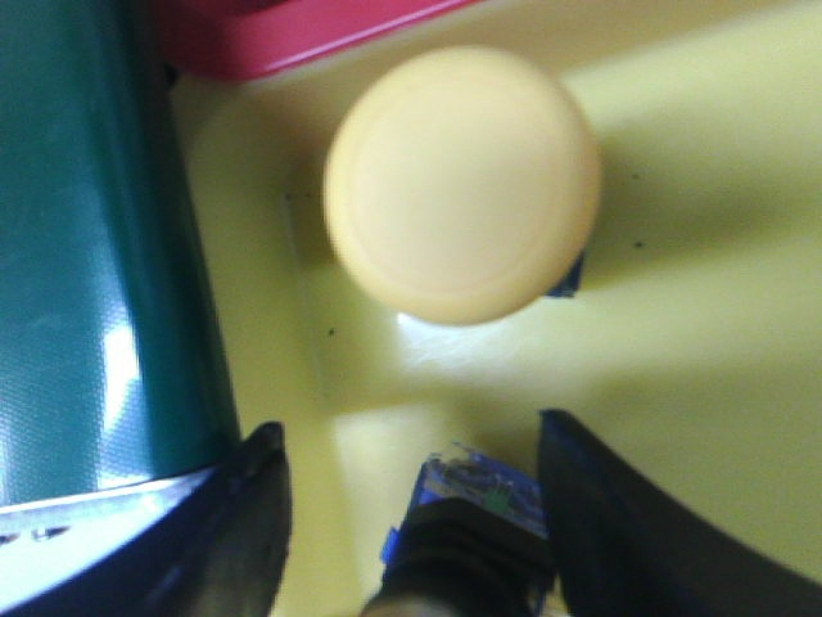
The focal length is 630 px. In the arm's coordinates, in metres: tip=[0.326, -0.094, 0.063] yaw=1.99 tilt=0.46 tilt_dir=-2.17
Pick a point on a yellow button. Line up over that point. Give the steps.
Yellow button: pixel (464, 161)
Spot straight below the gripper: (470, 419)
Error right in the image ≈ 0.014 m
Error up in the image ≈ 0.049 m
Image right, in the arm's axes = (cos(yaw), sin(yaw)) = (cos(1.99), sin(1.99)) = (-0.407, 0.913)
Image up, in the arm's axes = (-sin(yaw), cos(yaw)) = (-0.913, -0.407)
Move = error right × image right + error up × image up = 0.014 × (-0.407, 0.913) + 0.049 × (-0.913, -0.407) = (-0.050, -0.007) m
New position = tip + move = (0.326, -0.094) + (-0.050, -0.007) = (0.276, -0.101) m
Distance to move = √((-0.050)² + (-0.007)²) = 0.050 m
Lined up to begin with (within 0.02 m)? 0.050 ≥ 0.02, so no
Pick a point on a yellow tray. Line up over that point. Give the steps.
Yellow tray: pixel (683, 352)
Spot straight below the gripper: (470, 419)
Error right in the image ≈ 0.053 m
Error up in the image ≈ 0.017 m
Image right, in the arm's axes = (cos(yaw), sin(yaw)) = (cos(1.99), sin(1.99)) = (-0.407, 0.913)
Image up, in the arm's axes = (-sin(yaw), cos(yaw)) = (-0.913, -0.407)
Move = error right × image right + error up × image up = 0.053 × (-0.407, 0.913) + 0.017 × (-0.913, -0.407) = (-0.037, 0.041) m
New position = tip + move = (0.326, -0.094) + (-0.037, 0.041) = (0.289, -0.053) m
Distance to move = √((-0.037)² + 0.041²) = 0.055 m
Lined up to begin with (within 0.02 m)? 0.055 ≥ 0.02, so no
